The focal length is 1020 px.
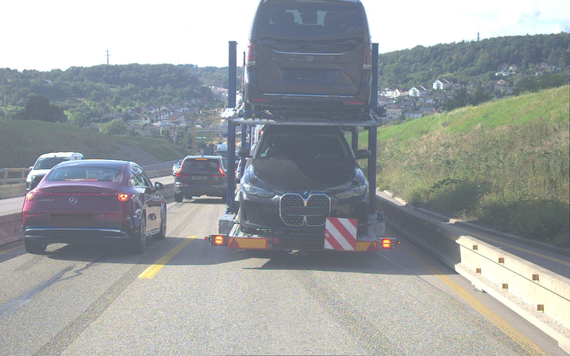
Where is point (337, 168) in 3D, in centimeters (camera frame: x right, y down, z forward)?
(76, -9, 1409)

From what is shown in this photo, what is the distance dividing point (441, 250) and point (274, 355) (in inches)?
322

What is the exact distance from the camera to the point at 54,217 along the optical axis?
47.3ft

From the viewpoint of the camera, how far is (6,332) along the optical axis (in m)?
8.87

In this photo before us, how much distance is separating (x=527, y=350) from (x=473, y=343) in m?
0.43

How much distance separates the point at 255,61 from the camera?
1419cm

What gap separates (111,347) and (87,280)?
4416 millimetres

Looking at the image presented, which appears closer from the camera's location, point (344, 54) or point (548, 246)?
point (344, 54)

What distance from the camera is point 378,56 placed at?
1423 cm

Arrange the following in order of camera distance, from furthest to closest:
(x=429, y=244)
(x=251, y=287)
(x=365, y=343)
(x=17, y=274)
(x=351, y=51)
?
(x=429, y=244) > (x=351, y=51) > (x=17, y=274) > (x=251, y=287) > (x=365, y=343)

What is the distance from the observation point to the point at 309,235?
15201 mm

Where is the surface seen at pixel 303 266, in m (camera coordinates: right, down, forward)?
(0.29, 1.29, 14.31)

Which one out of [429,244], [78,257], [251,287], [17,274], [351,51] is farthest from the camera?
[429,244]

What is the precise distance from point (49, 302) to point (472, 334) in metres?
4.52

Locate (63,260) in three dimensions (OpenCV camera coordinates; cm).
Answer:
(-320, 124, 1479)

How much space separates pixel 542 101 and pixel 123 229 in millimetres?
58355

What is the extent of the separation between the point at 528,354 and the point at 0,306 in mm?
5315

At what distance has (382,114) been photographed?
15742 mm

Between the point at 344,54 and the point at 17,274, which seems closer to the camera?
the point at 17,274

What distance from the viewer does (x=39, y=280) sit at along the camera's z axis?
1246 cm

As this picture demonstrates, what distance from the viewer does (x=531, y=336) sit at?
8.85 meters

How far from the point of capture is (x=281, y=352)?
806 centimetres

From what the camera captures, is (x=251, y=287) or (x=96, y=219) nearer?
(x=251, y=287)
